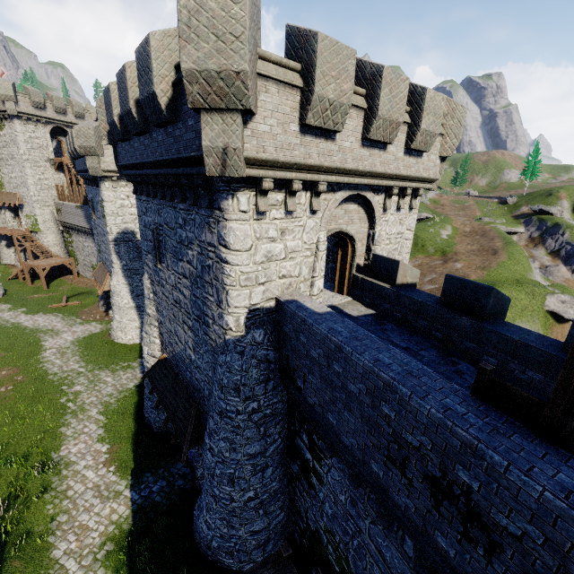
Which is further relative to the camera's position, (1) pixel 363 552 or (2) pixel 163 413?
(2) pixel 163 413

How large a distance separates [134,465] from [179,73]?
17.0 metres

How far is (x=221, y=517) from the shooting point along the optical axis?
1003 centimetres

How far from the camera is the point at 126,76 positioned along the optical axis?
8.62m

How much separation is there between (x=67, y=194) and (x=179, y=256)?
140 feet

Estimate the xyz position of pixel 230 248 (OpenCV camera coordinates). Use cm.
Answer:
(-154, -103, 778)

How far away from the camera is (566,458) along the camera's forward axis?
381 cm

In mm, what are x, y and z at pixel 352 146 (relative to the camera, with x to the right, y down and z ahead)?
(1965, -4241, 8672)

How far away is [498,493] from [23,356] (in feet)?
101

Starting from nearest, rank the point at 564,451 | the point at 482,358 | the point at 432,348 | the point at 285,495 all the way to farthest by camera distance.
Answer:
1. the point at 564,451
2. the point at 482,358
3. the point at 432,348
4. the point at 285,495

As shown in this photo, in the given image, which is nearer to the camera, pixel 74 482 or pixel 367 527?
pixel 367 527

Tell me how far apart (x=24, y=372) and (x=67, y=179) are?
2896 cm

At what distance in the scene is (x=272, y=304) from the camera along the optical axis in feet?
29.8

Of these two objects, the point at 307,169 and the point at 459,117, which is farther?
the point at 459,117

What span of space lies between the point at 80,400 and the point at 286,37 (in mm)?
22436

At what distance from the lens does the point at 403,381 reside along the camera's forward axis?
5211mm

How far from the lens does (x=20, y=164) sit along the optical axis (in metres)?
36.5

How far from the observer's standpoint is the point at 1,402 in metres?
18.3

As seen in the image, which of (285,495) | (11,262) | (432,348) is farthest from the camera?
(11,262)

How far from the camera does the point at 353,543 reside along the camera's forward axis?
7879 mm

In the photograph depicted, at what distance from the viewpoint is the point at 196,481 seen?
545 inches

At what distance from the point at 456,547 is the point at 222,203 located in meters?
8.19

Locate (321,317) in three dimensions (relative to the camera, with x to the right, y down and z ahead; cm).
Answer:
(92, 82, 762)
